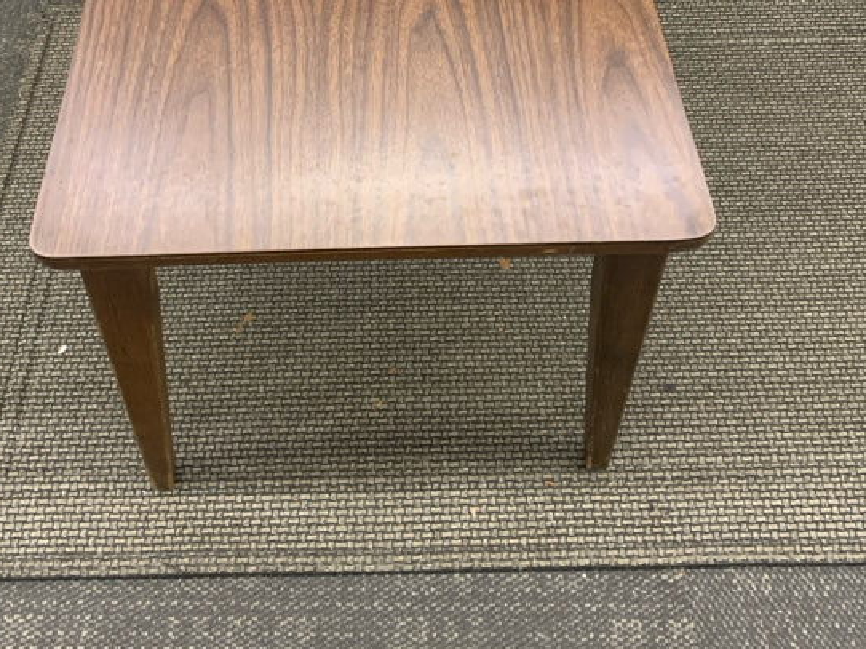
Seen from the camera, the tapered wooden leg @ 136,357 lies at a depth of 1.2 m.
